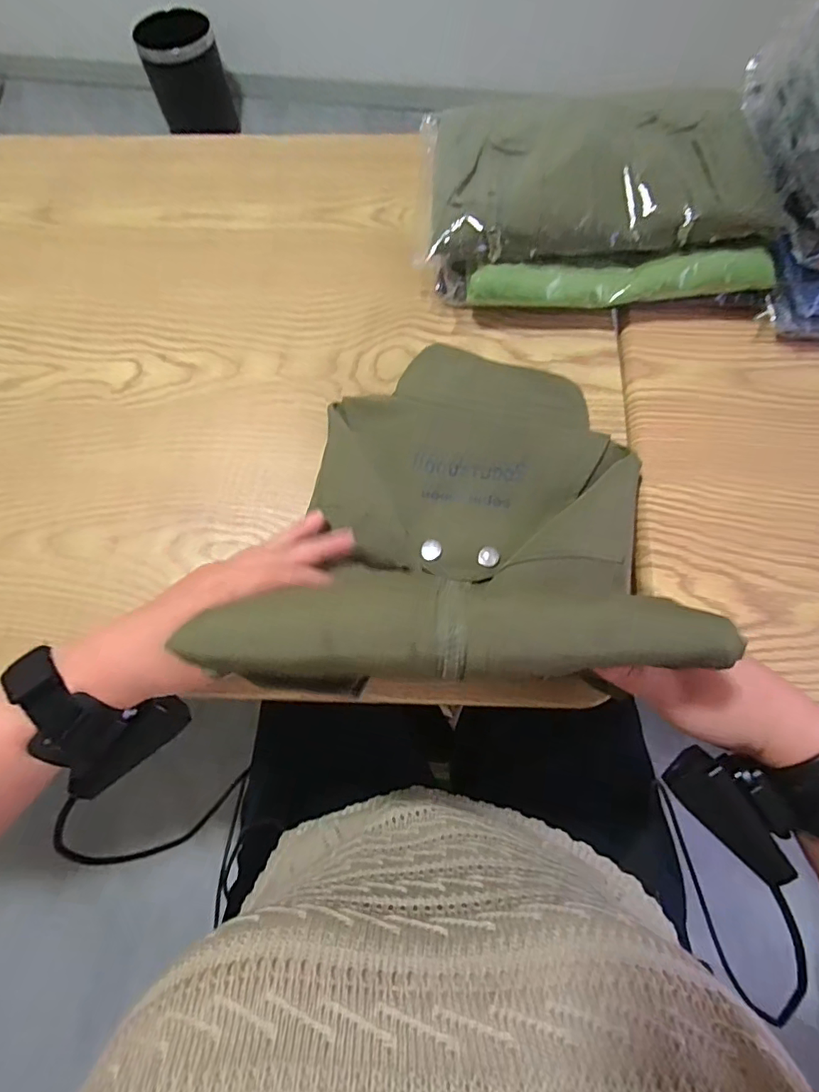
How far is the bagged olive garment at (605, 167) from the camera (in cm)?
45.6
